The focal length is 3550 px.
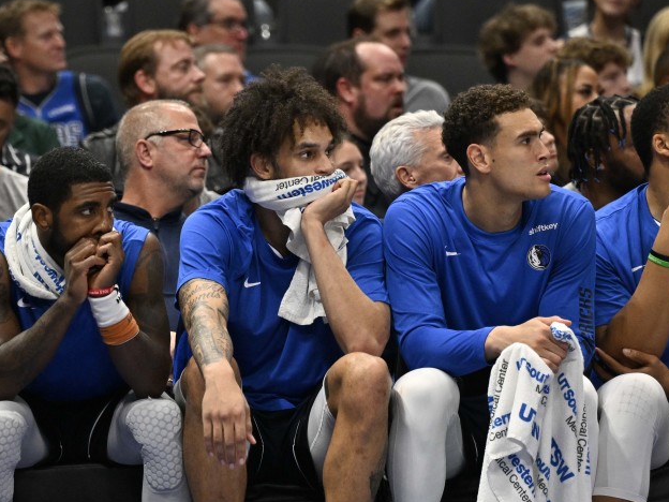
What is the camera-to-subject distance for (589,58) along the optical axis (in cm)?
1438

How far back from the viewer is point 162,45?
14456mm

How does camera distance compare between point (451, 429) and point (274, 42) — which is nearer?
point (451, 429)

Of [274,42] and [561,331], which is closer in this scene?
[561,331]

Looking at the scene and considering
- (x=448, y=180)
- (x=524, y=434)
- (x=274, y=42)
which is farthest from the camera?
(x=274, y=42)

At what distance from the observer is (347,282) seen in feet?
32.7

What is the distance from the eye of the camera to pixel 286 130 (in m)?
10.2

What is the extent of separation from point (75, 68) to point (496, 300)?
6869mm

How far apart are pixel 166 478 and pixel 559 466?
1081mm

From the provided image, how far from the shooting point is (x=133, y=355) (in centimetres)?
982

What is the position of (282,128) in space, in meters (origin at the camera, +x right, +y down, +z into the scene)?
(-0.15, -0.35, 10.20)

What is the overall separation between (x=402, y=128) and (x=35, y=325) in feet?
9.04

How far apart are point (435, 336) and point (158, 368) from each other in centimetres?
78

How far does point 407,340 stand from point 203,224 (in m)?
0.69

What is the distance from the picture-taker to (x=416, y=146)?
12058 millimetres

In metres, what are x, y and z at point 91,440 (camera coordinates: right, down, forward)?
(-0.70, 0.54, 10.22)

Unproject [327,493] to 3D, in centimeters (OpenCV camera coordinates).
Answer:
(-2, 66, 961)

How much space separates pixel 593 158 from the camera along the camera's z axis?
466 inches

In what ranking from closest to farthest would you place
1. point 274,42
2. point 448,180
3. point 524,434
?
point 524,434 → point 448,180 → point 274,42

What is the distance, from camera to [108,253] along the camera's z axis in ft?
31.9

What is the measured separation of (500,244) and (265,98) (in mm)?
808

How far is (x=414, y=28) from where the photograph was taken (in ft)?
61.4
